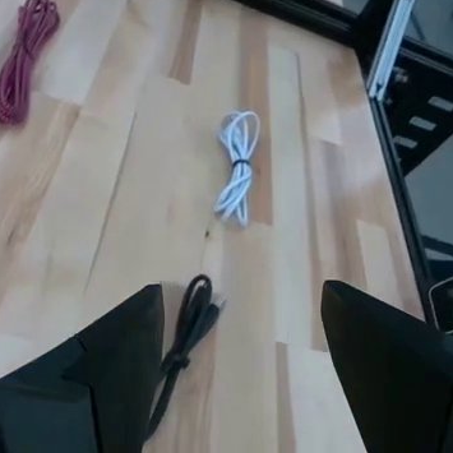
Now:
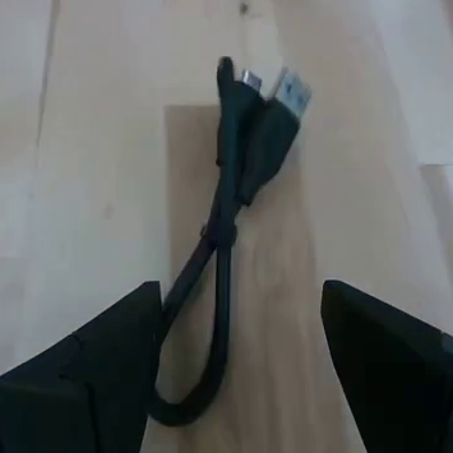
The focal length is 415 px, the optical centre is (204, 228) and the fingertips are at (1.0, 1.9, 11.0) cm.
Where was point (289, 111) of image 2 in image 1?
[216, 306]
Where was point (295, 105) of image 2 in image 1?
[220, 304]
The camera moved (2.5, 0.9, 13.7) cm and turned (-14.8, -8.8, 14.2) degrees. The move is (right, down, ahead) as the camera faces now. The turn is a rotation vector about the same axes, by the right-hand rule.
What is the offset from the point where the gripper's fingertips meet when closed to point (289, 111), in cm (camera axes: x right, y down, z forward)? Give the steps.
Same point in image 1: (216, 306)
Lens distortion: small
Corrected for the turn = (216, 306) rotated by (14.8, 8.8, -14.2) degrees = (285, 186)
Parallax in y = 186 - 111 = 75 px
Pixels from centre = 186 - 228 = -42 px
Depth = (focal length · move down - pixels from centre · move ahead) / parallax = (415 · 0.9 - (-42) · 13.7) / 75 = (373.5 - (-575.4)) / 75 = 948.9 / 75 = 12.7 cm
Right of the camera = (x - centre x) · depth / focal length = (289 - 204) · 12.7 / 415 = 2.6 cm
Down from the camera = (y - centre y) · depth / focal length = (111 - 228) · 12.7 / 415 = -3.6 cm
From the fingertips = (right, down, depth) - fingertips = (2.6, -3.6, 12.7) - (1.0, 1.9, 11.0) = (1.6, -5.5, 1.7) cm
Would the fingertips close on that exact spot? no
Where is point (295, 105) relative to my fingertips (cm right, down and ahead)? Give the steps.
Same point in image 1: (220, 304)
Lens distortion: small
Corrected for the turn = (220, 304) rotated by (14.8, 8.8, -14.2) degrees = (289, 183)
Parallax in y = 183 - 105 = 78 px
Pixels from centre = 183 - 228 = -45 px
Depth = (focal length · move down - pixels from centre · move ahead) / parallax = (415 · 0.9 - (-45) · 13.7) / 78 = (373.5 - (-616.5)) / 78 = 990 / 78 = 12.7 cm
Right of the camera = (x - centre x) · depth / focal length = (295 - 204) · 12.7 / 415 = 2.8 cm
Down from the camera = (y - centre y) · depth / focal length = (105 - 228) · 12.7 / 415 = -3.8 cm
From the fingertips = (right, down, depth) - fingertips = (2.8, -3.8, 12.7) - (1.0, 1.9, 11.0) = (1.8, -5.7, 1.7) cm
Would the fingertips close on that exact spot? no
